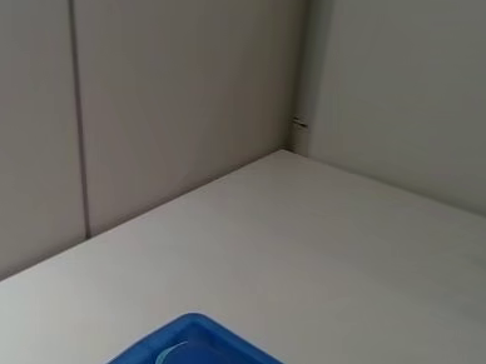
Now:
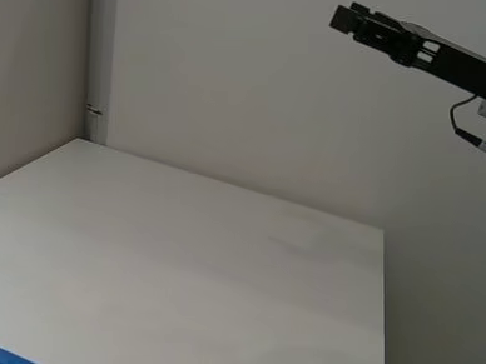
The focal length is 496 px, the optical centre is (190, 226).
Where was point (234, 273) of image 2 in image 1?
[431, 290]
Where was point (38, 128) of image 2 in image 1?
[248, 138]
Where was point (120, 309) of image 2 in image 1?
[310, 307]
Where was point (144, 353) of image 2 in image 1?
[329, 350]
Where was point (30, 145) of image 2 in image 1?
[240, 153]
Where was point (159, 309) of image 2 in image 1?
[348, 313]
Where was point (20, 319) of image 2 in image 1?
[221, 302]
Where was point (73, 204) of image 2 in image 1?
[274, 208]
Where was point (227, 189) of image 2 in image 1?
[432, 206]
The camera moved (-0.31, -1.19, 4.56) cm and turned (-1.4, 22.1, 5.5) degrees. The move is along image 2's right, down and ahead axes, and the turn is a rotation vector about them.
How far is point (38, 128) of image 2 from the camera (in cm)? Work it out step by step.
In image 1: (248, 138)
Lens distortion: small
With the camera's turn undone = (248, 138) rotated by (1.4, -22.1, -5.5) degrees = (43, 126)
Shift in x = 43 - 38 = 5 px, too small to triangulate
Depth ≈ 70.0 cm
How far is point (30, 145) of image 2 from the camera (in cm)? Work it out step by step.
In image 1: (240, 153)
Lens distortion: small
With the camera's turn undone = (240, 153) rotated by (1.4, -22.1, -5.5) degrees = (36, 142)
Shift in x = 36 - 30 = 6 px, too small to triangulate
Depth ≈ 69.5 cm
